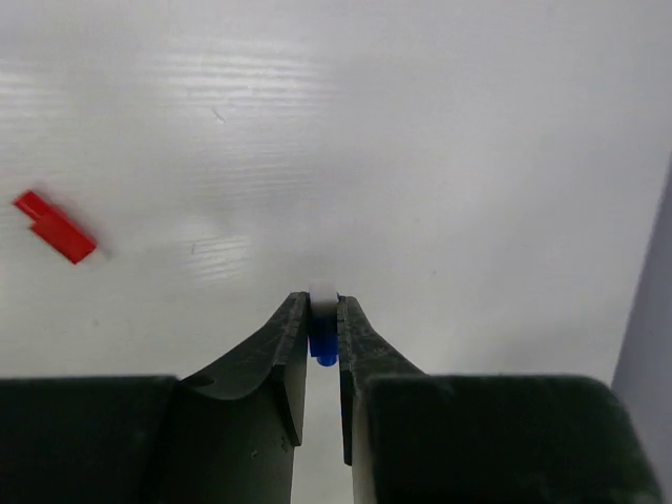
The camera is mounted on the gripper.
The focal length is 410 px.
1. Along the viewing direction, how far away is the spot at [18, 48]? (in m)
0.156
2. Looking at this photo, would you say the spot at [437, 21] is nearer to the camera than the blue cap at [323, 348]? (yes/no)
no
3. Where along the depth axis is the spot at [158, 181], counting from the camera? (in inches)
7.6
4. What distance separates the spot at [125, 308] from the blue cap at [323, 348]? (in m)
0.120
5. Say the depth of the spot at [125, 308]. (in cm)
20.5
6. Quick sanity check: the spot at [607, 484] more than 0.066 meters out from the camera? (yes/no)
no
